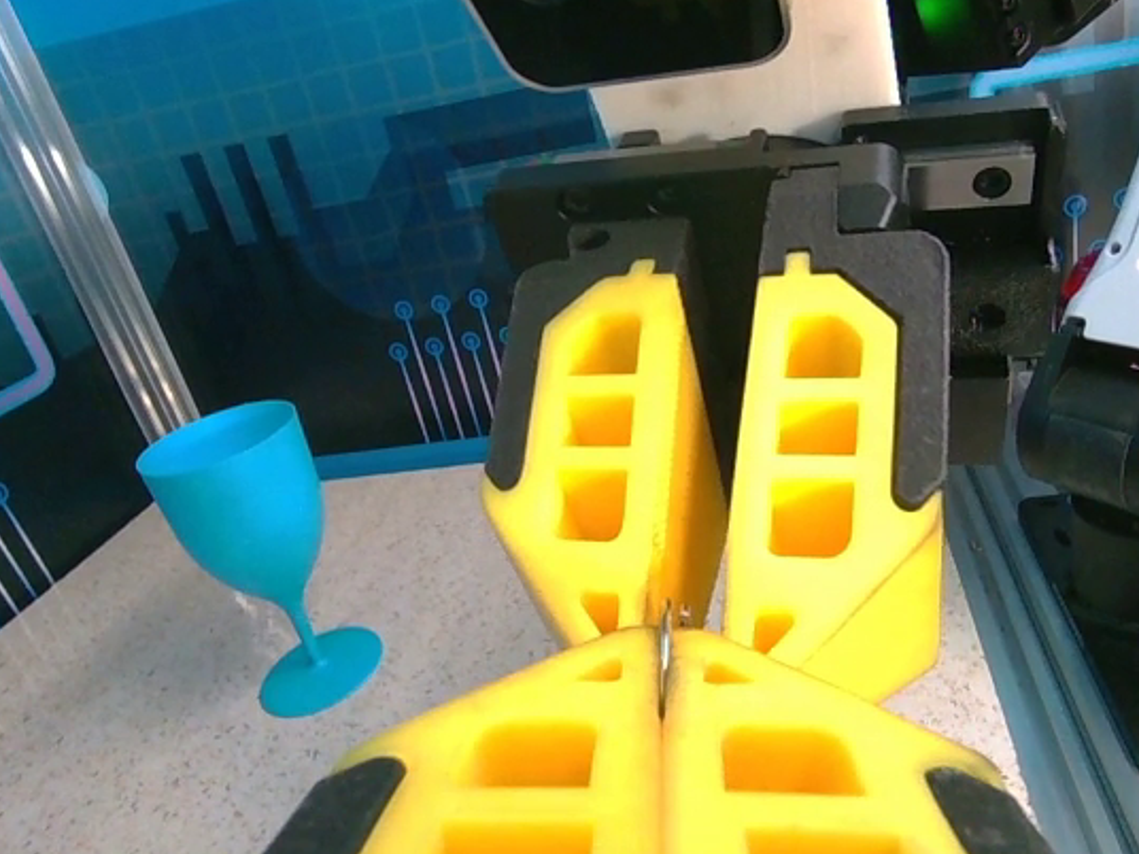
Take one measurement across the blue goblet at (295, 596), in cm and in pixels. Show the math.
Physical size ≈ 18.3 cm
Edge pixels: (205, 416), (345, 697)
Size in pixels = √((345 - 205)² + (697 - 416)²) = 314 px
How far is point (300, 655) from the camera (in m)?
0.518
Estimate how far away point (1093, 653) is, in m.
0.390
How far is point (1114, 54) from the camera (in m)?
0.592
